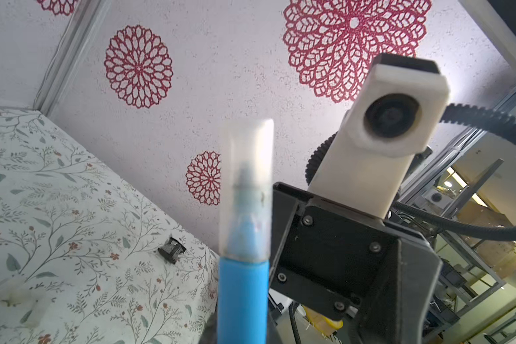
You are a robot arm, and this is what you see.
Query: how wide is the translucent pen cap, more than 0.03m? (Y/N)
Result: N
